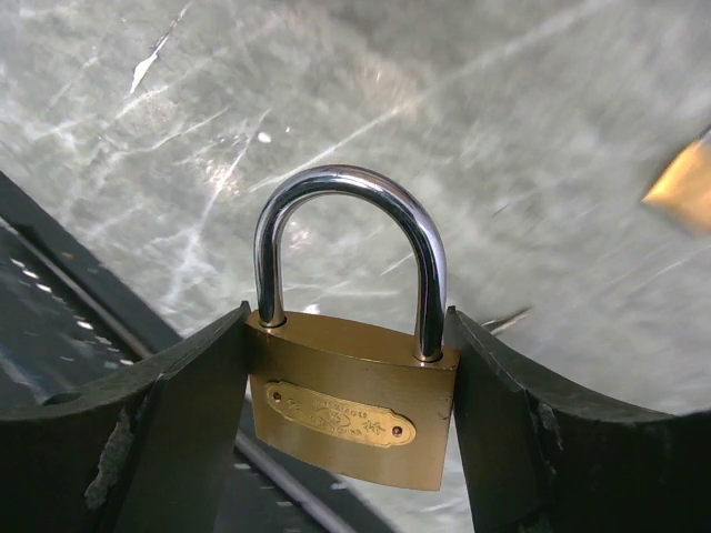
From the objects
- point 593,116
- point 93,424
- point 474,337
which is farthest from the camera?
point 593,116

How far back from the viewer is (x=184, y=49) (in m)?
0.256

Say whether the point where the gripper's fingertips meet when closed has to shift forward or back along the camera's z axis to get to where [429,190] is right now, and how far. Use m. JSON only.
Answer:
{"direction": "forward", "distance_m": 0.096}

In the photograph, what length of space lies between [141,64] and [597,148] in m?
0.266

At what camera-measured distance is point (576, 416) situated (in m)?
0.057

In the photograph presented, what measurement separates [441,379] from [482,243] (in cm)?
14.3

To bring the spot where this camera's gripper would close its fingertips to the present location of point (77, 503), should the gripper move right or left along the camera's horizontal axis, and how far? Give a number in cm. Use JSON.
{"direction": "left", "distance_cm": 3.5}

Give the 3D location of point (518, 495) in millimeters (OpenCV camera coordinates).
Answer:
(27, 40, 75)

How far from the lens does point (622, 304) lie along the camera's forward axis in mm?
238

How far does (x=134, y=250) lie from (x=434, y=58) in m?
0.217

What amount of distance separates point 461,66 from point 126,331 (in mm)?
269

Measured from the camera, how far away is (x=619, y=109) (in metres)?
0.224

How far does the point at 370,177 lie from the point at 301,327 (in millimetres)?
51

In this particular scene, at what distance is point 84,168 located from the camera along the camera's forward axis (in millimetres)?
277

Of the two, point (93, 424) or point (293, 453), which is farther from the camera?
point (293, 453)

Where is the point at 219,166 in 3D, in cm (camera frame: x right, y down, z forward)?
(-8.7, -5.9, 26.3)

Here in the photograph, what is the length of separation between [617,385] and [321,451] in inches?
7.51

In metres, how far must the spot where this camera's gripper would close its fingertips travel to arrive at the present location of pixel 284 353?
0.029

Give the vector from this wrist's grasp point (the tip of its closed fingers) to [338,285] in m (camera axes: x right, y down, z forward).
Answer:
(-0.010, -0.005, 0.112)

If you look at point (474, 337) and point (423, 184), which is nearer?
point (474, 337)

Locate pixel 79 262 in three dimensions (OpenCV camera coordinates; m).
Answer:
(-0.191, -0.001, 0.291)

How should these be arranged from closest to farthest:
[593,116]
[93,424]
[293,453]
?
[93,424], [293,453], [593,116]

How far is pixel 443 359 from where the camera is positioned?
0.121 m

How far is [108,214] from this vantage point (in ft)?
0.917

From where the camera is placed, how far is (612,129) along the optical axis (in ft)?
0.742

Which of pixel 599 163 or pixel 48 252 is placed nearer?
pixel 599 163

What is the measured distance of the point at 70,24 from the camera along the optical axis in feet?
0.870
